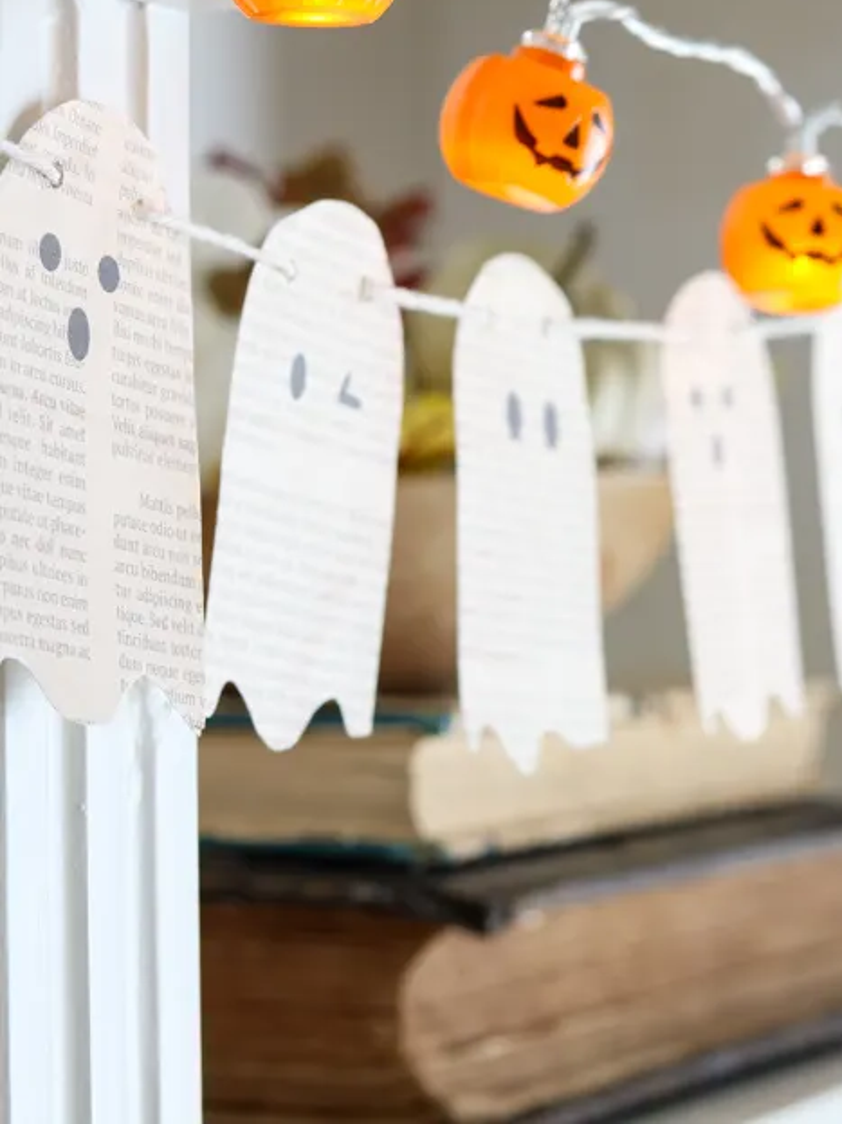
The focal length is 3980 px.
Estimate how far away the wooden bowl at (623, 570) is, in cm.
111.9
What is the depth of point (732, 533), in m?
1.058
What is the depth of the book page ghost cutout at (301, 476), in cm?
88.1
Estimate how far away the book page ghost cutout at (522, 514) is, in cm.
96.4
